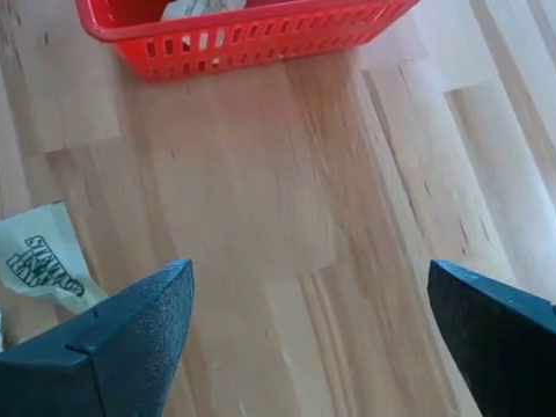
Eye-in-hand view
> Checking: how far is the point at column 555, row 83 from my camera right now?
9.3 inches
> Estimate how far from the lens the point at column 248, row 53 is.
6.9 inches
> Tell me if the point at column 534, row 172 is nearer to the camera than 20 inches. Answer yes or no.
Yes
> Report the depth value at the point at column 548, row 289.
8.1 inches
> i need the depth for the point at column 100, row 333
2.5 inches
